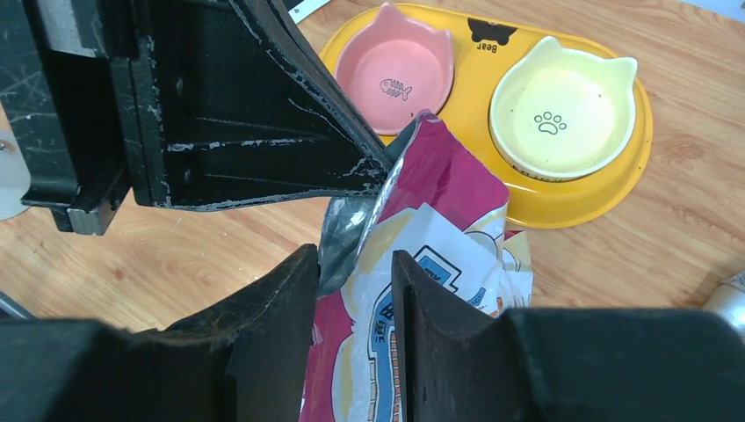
How far forward, along the gripper's axis, is the pink bowl at pixel (x=394, y=65) from the tips of the jaws? Tell me briefly.
=> Approximately 31.5 cm.
In this wrist-cam shot, is the pink bowl at pixel (x=394, y=65) right of the fingers?
=> yes
